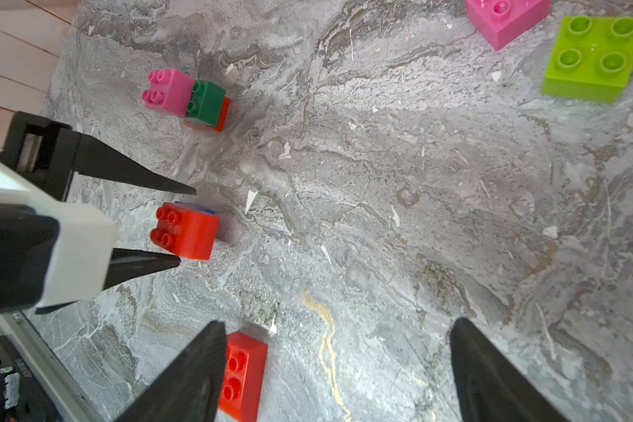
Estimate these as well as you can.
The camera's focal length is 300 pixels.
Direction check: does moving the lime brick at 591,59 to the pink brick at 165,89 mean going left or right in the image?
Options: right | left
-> left
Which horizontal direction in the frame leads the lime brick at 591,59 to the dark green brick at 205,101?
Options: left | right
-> left
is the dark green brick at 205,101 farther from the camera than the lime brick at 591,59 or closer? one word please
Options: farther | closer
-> farther
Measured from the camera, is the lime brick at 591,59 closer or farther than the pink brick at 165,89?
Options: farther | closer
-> closer
